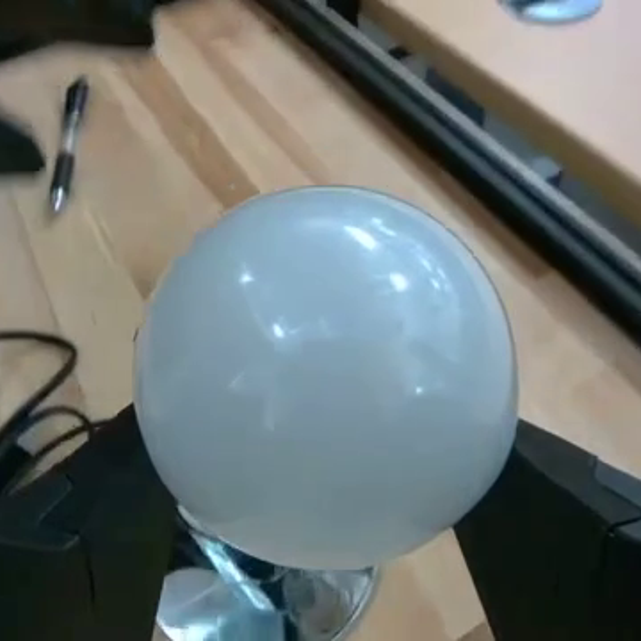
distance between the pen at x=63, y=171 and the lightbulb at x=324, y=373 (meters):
0.35
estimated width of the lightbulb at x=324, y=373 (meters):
0.05
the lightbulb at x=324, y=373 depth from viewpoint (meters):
0.07
